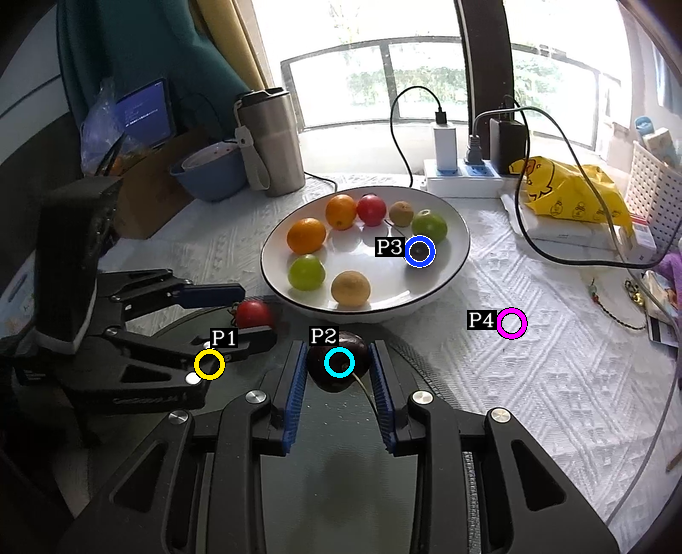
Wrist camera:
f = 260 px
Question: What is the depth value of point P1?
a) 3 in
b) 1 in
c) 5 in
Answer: c

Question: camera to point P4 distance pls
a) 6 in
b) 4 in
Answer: a

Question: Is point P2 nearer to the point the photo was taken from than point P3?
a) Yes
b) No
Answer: a

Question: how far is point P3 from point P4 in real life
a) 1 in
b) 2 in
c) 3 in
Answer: c

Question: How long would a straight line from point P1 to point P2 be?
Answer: 3 in

